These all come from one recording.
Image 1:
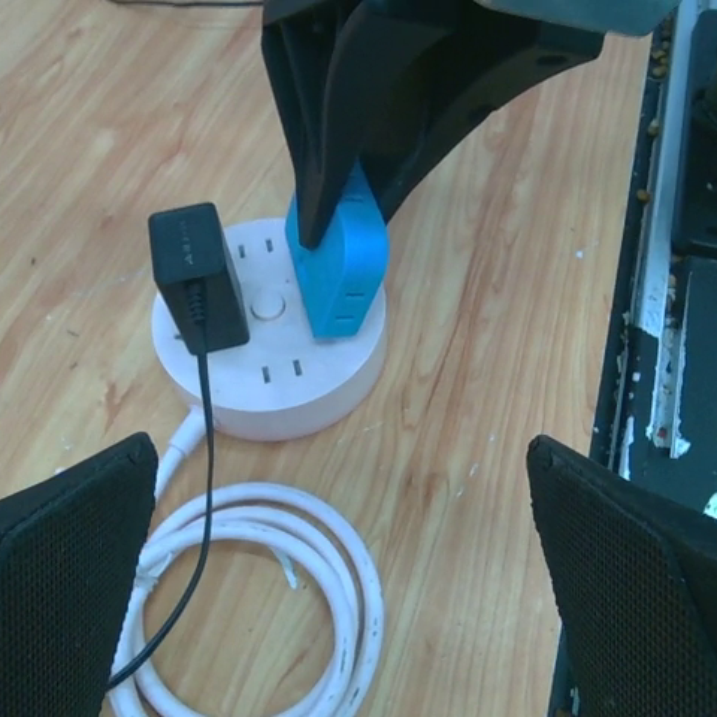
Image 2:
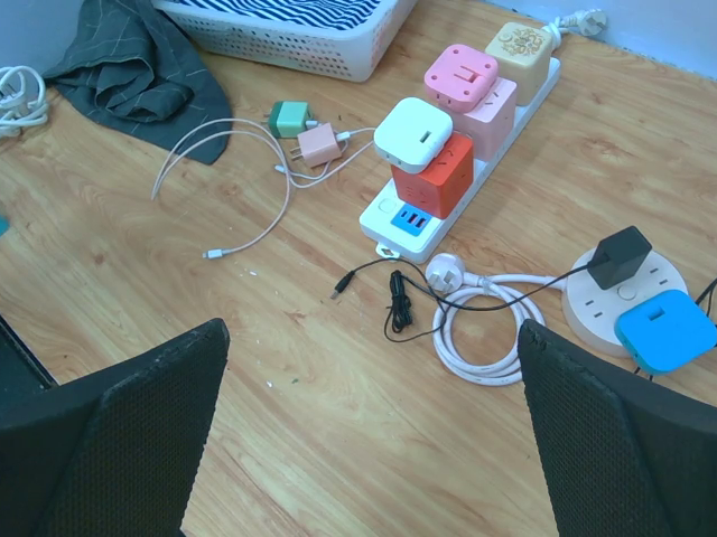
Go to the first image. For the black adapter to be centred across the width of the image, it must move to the right.
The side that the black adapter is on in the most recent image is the right.
